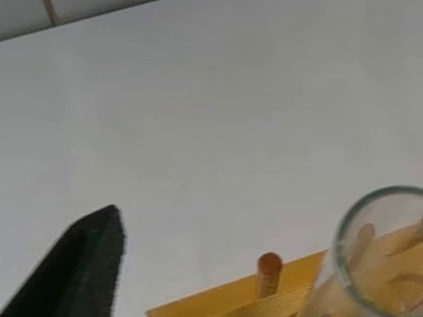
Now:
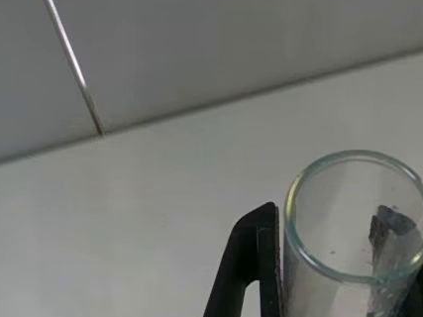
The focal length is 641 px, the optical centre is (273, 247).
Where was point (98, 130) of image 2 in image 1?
[52, 19]
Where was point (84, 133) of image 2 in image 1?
[35, 23]
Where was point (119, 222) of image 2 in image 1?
[77, 123]
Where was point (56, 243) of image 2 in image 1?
[5, 148]
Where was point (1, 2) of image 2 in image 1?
out of view
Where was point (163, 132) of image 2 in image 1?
[127, 21]
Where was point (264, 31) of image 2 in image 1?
out of view
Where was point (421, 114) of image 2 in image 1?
[421, 1]
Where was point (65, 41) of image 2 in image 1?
out of view
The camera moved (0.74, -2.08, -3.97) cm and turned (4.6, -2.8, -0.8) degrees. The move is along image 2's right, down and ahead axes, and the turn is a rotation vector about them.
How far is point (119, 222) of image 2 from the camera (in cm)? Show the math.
Same point in image 1: (77, 123)
Lens distortion: small
Corrected for the turn = (77, 123) rotated by (-4.6, 2.8, 0.8) degrees = (114, 175)
Shift in y = 175 - 222 = -47 px
Pixels from centre = 175 - 247 = -72 px
Depth = (focal length × move down - pixels from centre × move ahead) / shift = (641 × (-2.08) - (-72) × (-3.97)) / (-47) = (-1333.28 - 285.84) / (-47) = -1619.12 / (-47) = 34.4 cm
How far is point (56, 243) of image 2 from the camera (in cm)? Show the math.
Same point in image 1: (5, 148)
Lens distortion: small
Corrected for the turn = (5, 148) rotated by (-4.6, 2.8, 0.8) degrees = (44, 198)
Shift in y = 198 - 243 = -45 px
Pixels from centre = 198 - 247 = -49 px
Depth = (focal length × move down - pixels from centre × move ahead) / shift = (641 × (-2.08) - (-49) × (-3.97)) / (-45) = (-1333.28 - 194.53) / (-45) = -1527.81 / (-45) = 34.0 cm
